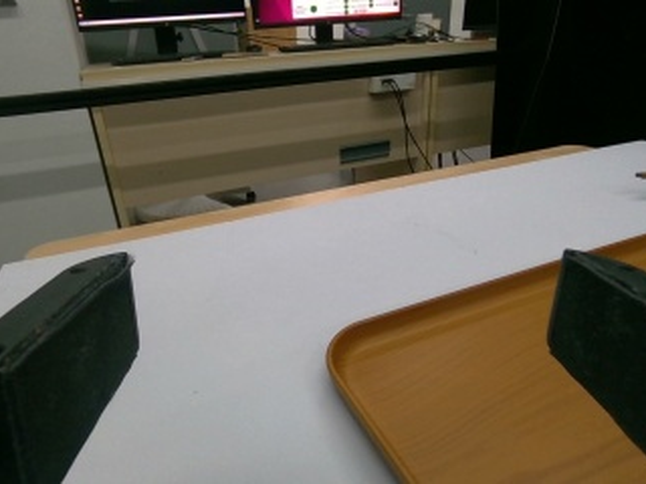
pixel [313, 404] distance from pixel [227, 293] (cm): 12.4
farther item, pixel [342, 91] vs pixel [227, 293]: pixel [342, 91]
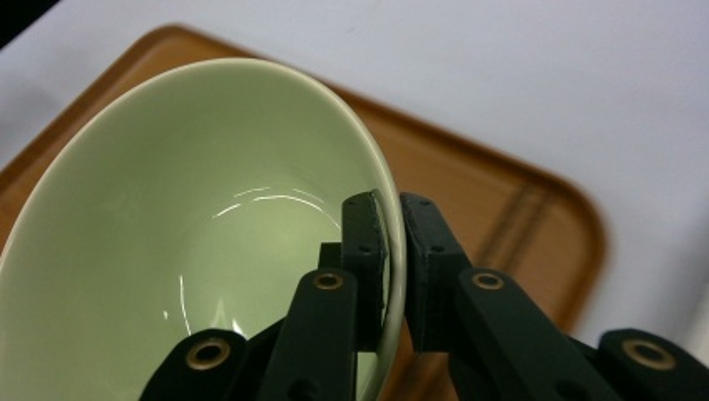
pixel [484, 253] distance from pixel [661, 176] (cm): 9.4
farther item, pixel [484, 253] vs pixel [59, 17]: pixel [59, 17]
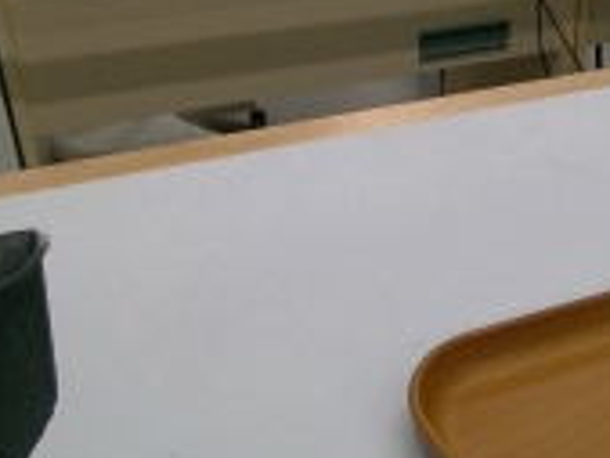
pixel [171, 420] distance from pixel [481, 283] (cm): 12.9
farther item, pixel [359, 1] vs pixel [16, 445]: pixel [359, 1]
